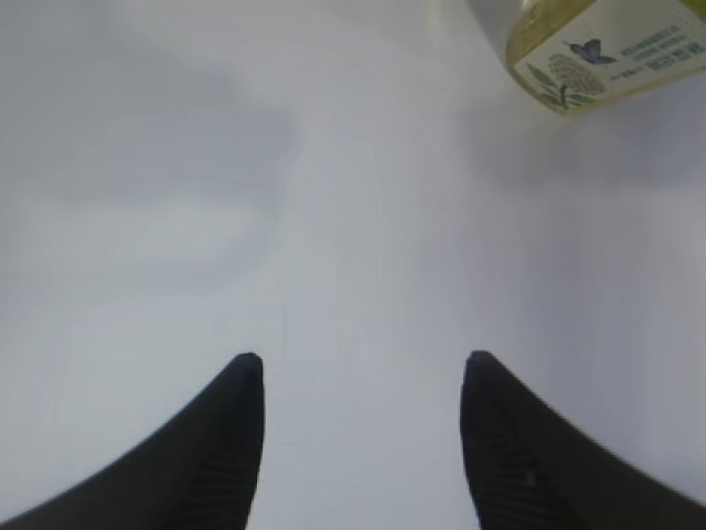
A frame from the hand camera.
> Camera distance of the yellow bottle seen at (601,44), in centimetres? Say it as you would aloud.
twenty-one centimetres
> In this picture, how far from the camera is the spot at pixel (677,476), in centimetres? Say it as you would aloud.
thirty-one centimetres
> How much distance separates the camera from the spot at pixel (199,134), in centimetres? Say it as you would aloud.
twenty-eight centimetres
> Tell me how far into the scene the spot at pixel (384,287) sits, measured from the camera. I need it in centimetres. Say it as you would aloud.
twenty-nine centimetres
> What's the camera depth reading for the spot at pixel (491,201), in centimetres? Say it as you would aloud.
twenty-nine centimetres
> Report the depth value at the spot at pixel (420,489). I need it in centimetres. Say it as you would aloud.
thirty centimetres
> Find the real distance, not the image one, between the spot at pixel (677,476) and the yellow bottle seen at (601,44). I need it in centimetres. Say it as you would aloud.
twenty-four centimetres
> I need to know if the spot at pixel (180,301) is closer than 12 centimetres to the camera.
no
